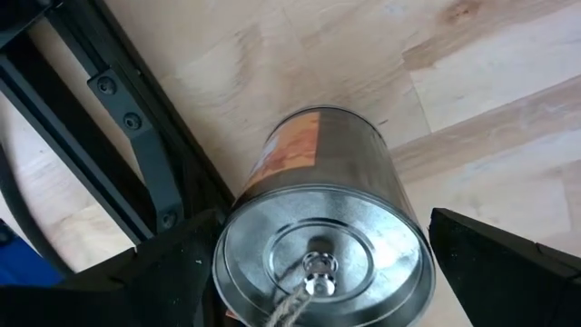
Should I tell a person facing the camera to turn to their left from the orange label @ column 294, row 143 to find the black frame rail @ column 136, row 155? no
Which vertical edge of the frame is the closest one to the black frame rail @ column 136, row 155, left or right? left
